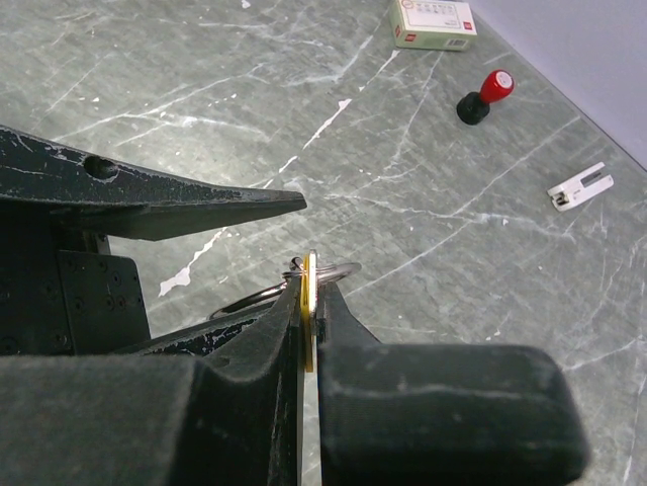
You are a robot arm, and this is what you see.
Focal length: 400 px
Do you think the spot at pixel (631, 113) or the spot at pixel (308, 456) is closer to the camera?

spot at pixel (308, 456)

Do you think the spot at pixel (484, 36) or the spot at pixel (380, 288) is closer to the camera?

spot at pixel (380, 288)

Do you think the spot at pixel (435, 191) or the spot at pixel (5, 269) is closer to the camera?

spot at pixel (5, 269)

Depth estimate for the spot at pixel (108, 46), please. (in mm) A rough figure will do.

435

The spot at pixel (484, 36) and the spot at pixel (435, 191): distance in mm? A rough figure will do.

289

